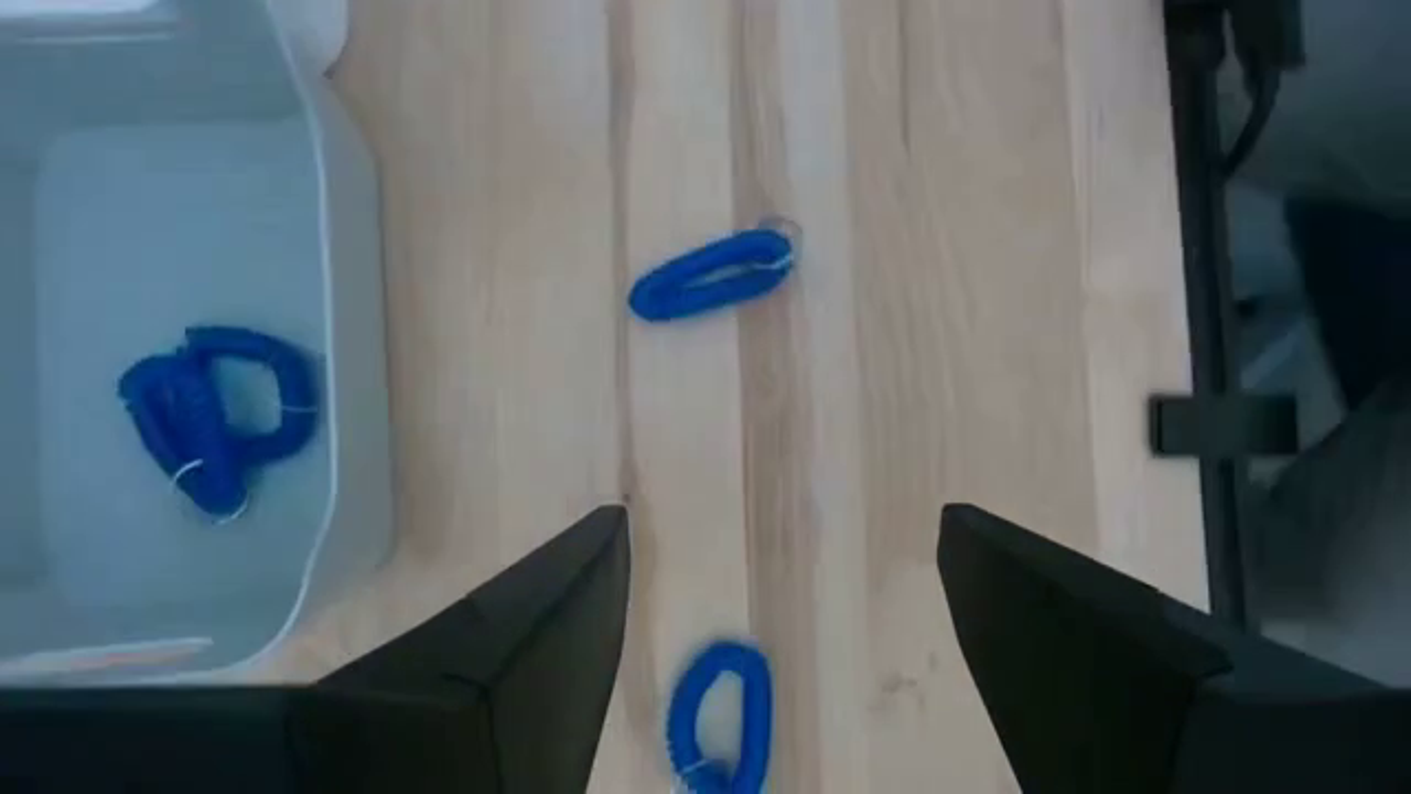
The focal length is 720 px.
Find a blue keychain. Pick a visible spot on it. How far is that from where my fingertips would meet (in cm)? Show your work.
Where the fingertips would meet: pixel (777, 529), depth ≈ 11.0 cm
Blue keychain: pixel (717, 276), depth ≈ 27.4 cm
Forward = object depth − fingertip depth = 27.4 − 11.0 = 16.4 cm
Right of the fingertips ≈ -0.8 cm
Down from the fingertips ≈ -6.8 cm
Total distance = √(forward² + right² + down²) = √(16.4² + (-0.8)² + (-6.8)²) = 17.8 cm
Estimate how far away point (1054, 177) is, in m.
0.29
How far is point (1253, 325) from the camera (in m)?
0.29
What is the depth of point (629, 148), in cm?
27.8
